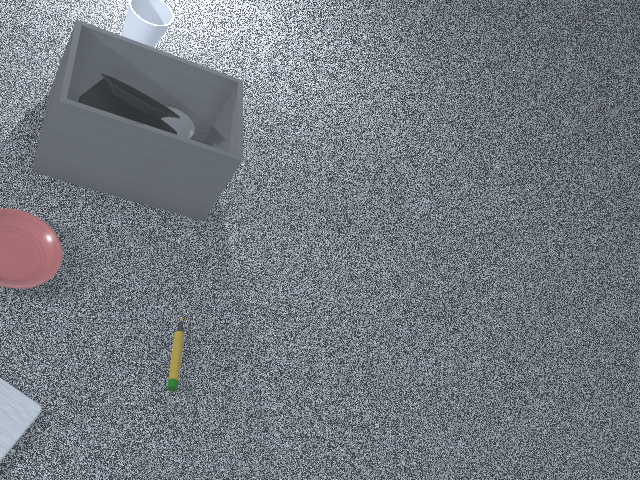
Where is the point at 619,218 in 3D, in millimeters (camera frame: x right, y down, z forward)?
(789, -57, 2223)

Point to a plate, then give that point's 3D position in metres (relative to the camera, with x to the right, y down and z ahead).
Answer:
(140,96), at (-0.311, -0.248, 1.461)

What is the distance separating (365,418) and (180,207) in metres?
0.48

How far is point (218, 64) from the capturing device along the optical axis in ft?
5.85

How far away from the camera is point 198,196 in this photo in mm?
1447

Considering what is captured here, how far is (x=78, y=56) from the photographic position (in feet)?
4.72

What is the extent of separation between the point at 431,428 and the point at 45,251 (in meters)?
0.71

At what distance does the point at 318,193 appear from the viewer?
66.75 inches

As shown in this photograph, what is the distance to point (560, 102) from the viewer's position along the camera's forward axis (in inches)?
96.60

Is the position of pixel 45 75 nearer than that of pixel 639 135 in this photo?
Yes

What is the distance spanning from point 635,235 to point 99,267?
1.47m

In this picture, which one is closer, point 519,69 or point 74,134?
point 74,134

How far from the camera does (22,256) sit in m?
1.27

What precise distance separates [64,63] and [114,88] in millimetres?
93

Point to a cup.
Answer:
(151,14)

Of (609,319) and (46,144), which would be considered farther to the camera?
(609,319)

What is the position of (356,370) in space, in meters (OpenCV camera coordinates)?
(0.063, 0.227, 1.468)

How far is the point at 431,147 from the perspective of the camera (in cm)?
199.0

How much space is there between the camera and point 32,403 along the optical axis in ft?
3.73
